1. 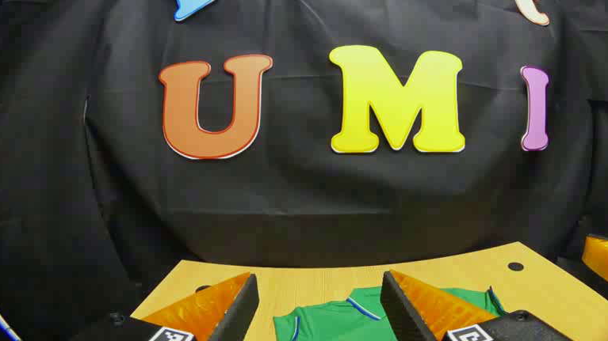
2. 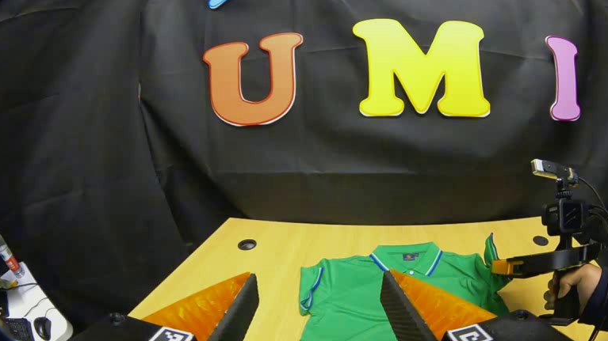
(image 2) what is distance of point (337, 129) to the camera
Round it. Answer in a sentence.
Relative to the camera, point (337, 129) sits at a depth of 65 centimeters.

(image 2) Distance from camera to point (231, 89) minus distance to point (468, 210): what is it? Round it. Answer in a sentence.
The depth of point (231, 89) exceeds that of point (468, 210) by 9 centimeters.

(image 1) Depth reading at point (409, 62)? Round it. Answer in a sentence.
The distance between the lens and point (409, 62) is 56 centimeters.

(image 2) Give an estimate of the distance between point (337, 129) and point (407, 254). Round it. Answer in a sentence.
The 3D distance between point (337, 129) and point (407, 254) comes to 40 centimeters.

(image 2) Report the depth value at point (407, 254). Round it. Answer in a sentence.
Relative to the camera, point (407, 254) sits at a depth of 55 centimeters.

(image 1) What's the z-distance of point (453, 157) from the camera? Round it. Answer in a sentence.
The depth of point (453, 157) is 57 centimeters.

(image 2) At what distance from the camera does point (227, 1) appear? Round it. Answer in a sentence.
The picture puts point (227, 1) at a depth of 65 centimeters.

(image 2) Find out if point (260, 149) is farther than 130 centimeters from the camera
no

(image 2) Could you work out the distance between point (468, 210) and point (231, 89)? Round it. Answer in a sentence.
The vector from point (468, 210) to point (231, 89) has a length of 81 centimeters.

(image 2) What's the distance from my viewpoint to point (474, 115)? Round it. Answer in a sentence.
Measured from the camera, point (474, 115) is 53 centimeters away.

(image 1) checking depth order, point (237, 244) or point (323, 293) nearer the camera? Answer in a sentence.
Of point (323, 293) and point (237, 244), the one nearer the lens is point (323, 293).

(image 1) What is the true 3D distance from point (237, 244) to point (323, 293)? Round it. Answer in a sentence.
A string stretched from point (237, 244) to point (323, 293) would measure 27 centimeters.

